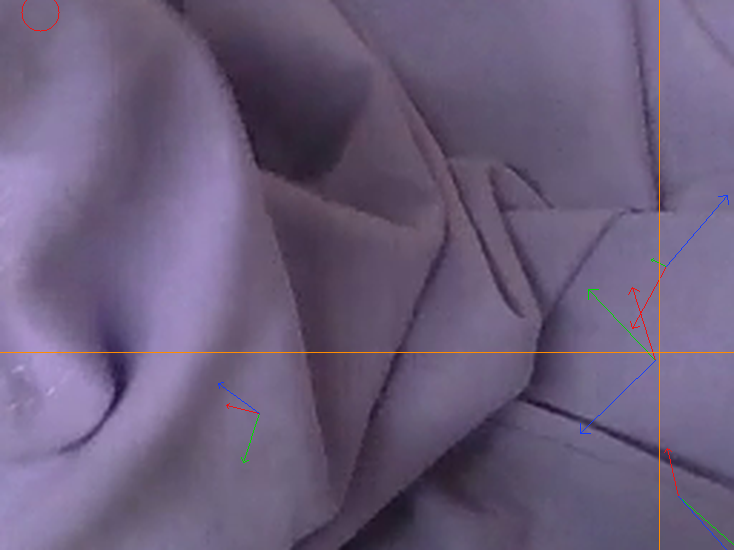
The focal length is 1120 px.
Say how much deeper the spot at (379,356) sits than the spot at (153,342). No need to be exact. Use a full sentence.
The range offset of the spot at (379,356) beyond the spot at (153,342) is 0.05 metres.
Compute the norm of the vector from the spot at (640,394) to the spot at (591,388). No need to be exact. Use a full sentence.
From the spot at (640,394) to the spot at (591,388) it is 0.01 metres.
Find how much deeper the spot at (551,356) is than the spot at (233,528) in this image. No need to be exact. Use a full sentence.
From the camera, the spot at (551,356) is more distant than the spot at (233,528) by 0.06 metres.
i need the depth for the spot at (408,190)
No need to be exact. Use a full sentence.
In this image, the depth of the spot at (408,190) is roughly 0.24 metres.
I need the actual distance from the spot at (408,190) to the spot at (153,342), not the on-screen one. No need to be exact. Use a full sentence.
From the spot at (408,190) to the spot at (153,342) it is 0.09 metres.
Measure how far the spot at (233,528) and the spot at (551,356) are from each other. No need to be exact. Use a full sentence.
The straight-line distance between the spot at (233,528) and the spot at (551,356) is 0.09 metres.
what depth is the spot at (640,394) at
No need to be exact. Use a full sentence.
The distance between the lens and the spot at (640,394) is 0.23 metres.
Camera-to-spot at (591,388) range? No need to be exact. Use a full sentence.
The spot at (591,388) has a depth from the camera of 0.24 metres.
